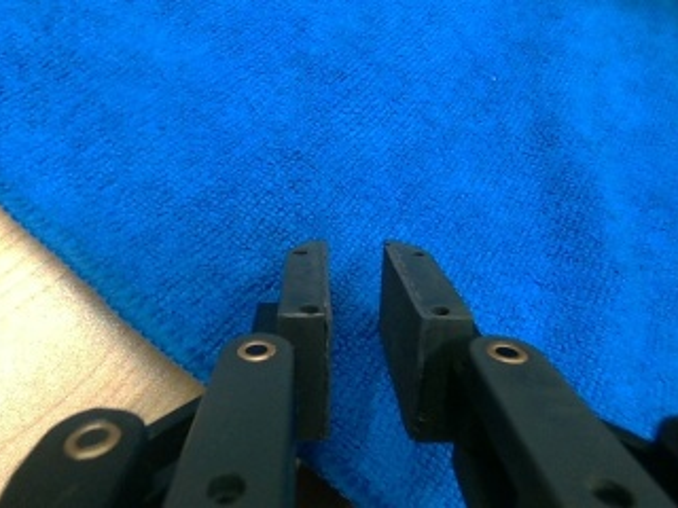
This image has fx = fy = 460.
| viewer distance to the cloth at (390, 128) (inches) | 5.6 |
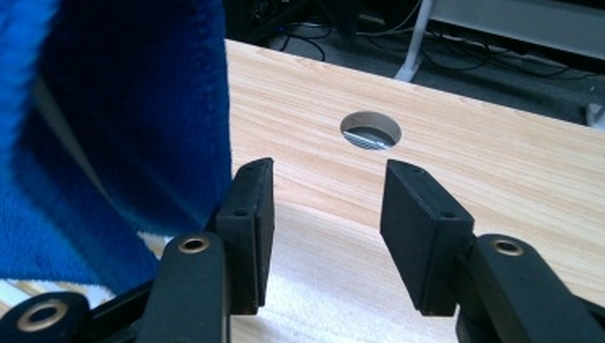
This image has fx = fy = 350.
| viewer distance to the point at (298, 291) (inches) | 7.6 |
